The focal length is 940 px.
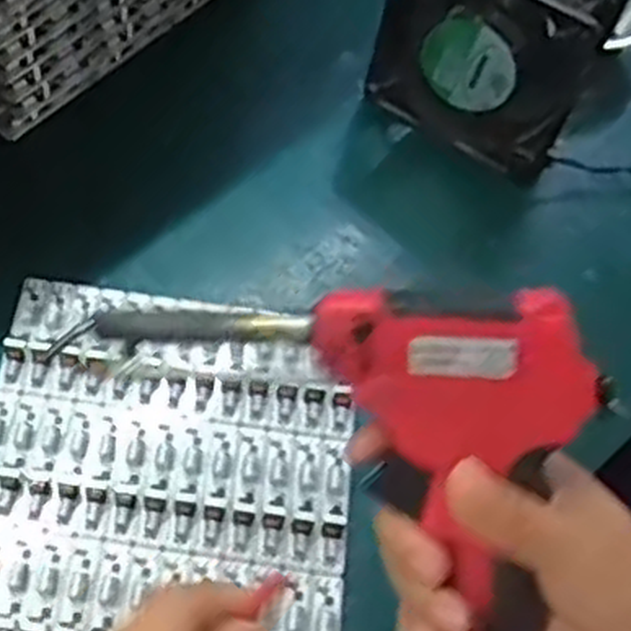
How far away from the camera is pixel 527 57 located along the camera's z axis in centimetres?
56.5

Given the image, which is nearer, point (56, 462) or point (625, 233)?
point (56, 462)

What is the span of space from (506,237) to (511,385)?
30.1 centimetres

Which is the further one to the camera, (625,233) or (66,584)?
(625,233)

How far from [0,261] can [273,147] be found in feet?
0.679

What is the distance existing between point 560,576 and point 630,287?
1.009 feet

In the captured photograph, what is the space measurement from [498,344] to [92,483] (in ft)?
0.780

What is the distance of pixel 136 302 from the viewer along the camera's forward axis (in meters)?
0.533

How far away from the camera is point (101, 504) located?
46.1cm

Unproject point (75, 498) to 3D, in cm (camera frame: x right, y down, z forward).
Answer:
(-12.1, 9.3, 46.1)

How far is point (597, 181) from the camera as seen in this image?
633 millimetres

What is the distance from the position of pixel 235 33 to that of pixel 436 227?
0.248 meters

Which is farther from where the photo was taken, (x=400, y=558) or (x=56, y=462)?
(x=56, y=462)

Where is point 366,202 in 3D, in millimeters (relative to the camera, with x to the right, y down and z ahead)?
(28, -68, 603)

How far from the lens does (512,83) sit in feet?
1.894

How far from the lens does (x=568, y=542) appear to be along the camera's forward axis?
1.055ft

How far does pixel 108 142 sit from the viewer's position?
74.1cm

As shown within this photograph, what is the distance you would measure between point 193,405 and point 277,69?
11.99 inches

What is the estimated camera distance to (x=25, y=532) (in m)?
0.447

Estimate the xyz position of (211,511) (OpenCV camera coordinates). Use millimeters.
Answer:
(-53, 99, 465)

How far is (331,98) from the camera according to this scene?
660mm

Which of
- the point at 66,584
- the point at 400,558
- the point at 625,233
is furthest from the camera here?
the point at 625,233

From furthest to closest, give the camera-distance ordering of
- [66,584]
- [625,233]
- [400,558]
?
1. [625,233]
2. [66,584]
3. [400,558]
